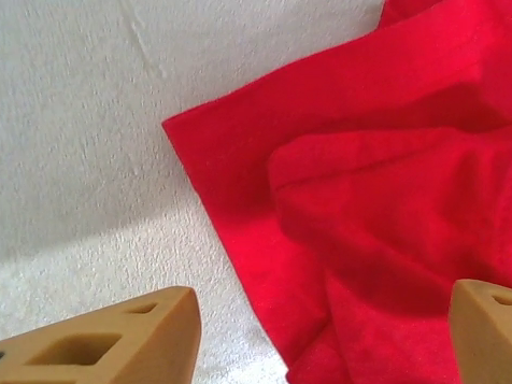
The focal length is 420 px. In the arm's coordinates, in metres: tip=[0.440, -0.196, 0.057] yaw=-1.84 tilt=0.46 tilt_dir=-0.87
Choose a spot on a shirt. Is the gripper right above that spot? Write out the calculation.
Shirt: pixel (461, 193)
Where the gripper would land: (292, 257)
Offset right in the picture ~ 0.039 m
Offset up in the picture ~ 0.022 m
Picture right, in the arm's axes = (cos(yaw), sin(yaw)) = (cos(-1.84), sin(-1.84)) = (-0.266, -0.964)
Picture up, in the arm's axes = (-sin(yaw), cos(yaw)) = (0.964, -0.266)
Move = offset right * picture right + offset up * picture up = 0.039 * (-0.266, -0.964) + 0.022 * (0.964, -0.266) = (0.011, -0.043) m
Target = tip + move = (0.440, -0.196) + (0.011, -0.043) = (0.451, -0.239) m
Length of the move = sqrt(0.011**2 + (-0.043)**2) = 0.044 m
Lined up (within 0.02 m)? 0.044 >= 0.02, so no
